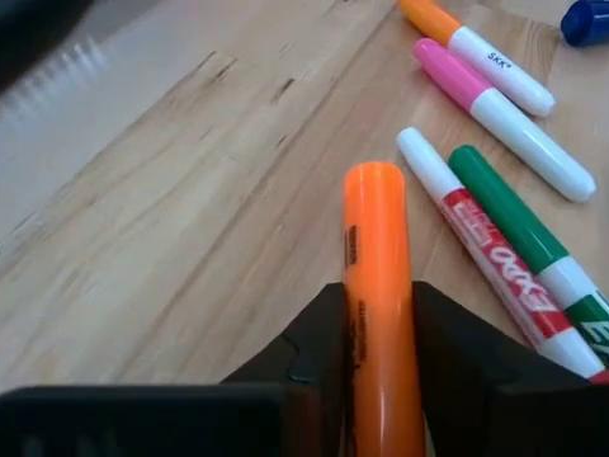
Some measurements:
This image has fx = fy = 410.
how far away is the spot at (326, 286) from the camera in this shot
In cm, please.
About 10.3cm
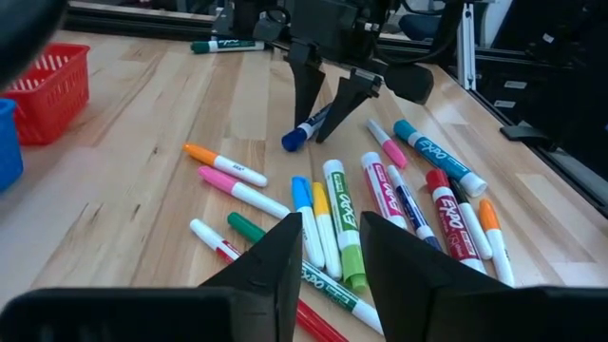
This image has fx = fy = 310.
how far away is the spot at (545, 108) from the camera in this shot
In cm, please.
About 64.4cm
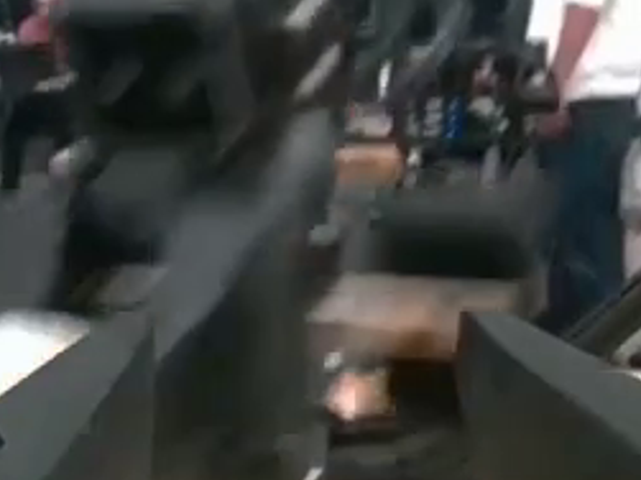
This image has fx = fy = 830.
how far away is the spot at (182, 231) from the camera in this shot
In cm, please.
About 18.7cm
